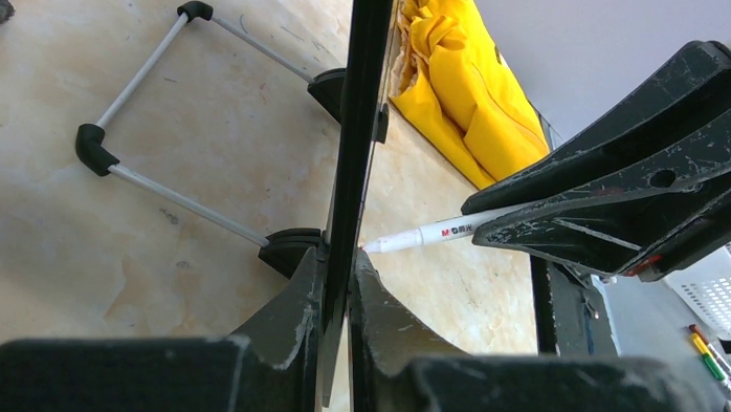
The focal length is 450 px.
Input: If the end effector travels 3 cm straight along where it's pointed, does it stop short of the marker @ <435, 233>? Answer yes or no.
Output: Yes.
Input: Robot, how far are your fingertips from the board @ <361, 107>? Tell me briefly.
Output: The distance from the fingertips to the board @ <361, 107> is 7.8 cm.
Input: Determine if the marker @ <435, 233> is positioned left of the end effector. Answer yes or no.
Output: No.
